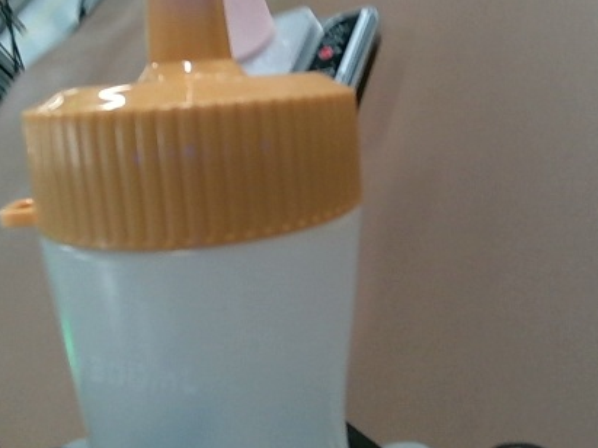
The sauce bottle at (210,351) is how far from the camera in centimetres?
8.0

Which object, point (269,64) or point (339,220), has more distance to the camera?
point (269,64)

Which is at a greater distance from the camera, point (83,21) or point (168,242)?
point (83,21)

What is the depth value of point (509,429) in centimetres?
24.3

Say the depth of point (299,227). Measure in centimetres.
7.8

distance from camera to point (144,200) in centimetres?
7.2

